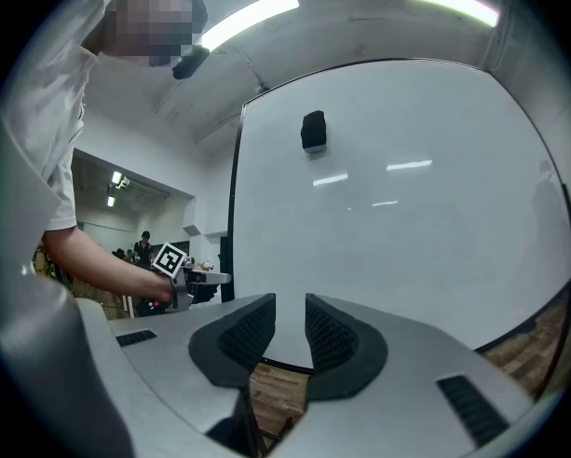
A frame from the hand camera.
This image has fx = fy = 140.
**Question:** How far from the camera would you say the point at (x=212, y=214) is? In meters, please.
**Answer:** 2.24 meters

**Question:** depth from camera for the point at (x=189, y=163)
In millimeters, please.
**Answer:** 2120 millimeters

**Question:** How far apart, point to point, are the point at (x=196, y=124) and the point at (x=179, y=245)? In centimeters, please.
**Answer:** 241 centimeters

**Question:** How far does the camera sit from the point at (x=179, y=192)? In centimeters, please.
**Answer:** 205 centimeters

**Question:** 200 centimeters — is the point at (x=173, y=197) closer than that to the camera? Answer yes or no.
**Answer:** No

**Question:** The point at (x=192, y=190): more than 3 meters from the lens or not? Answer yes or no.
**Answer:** No

